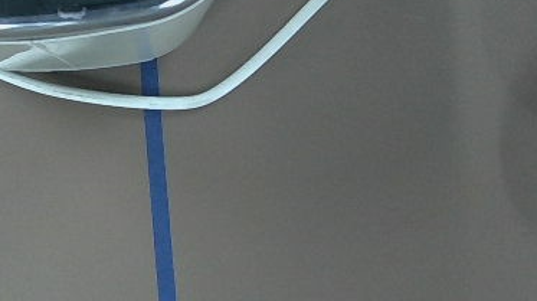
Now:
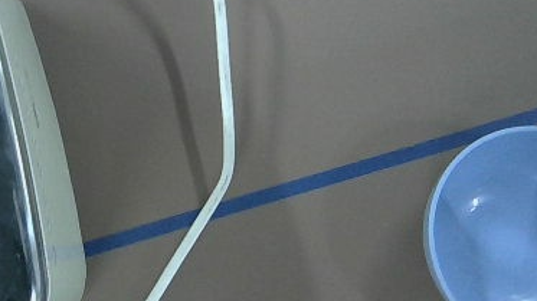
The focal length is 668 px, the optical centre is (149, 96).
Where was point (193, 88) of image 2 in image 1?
out of view
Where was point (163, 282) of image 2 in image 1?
[288, 31]
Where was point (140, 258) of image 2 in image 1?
[266, 1]
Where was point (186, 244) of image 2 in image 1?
out of view
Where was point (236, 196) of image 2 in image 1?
out of view
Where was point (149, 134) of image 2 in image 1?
out of view
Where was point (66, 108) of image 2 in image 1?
out of view
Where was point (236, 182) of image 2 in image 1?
out of view
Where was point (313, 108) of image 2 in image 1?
out of view
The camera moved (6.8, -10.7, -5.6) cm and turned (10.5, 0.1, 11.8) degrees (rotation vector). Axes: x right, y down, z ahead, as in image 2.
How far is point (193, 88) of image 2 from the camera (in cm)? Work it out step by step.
In image 1: out of view, so can't triangulate
Depth ≈ 47.3 cm
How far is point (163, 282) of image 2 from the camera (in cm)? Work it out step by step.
In image 1: (288, 31)
Lens distortion: small
Corrected for the turn = (288, 31) rotated by (-10.5, -0.1, -11.8) degrees = (283, 126)
Parallax in y = 126 − 282 = -156 px
Pixels from centre = 126 − 96 = 30 px
Depth = (focal length × move down − pixels from centre × move ahead) / parallax = (668 × (-10.7) − 30 × (-5.6)) / (-156) = (-7147.6 − (-168)) / (-156) = -6979.6 / (-156) = 44.7 cm
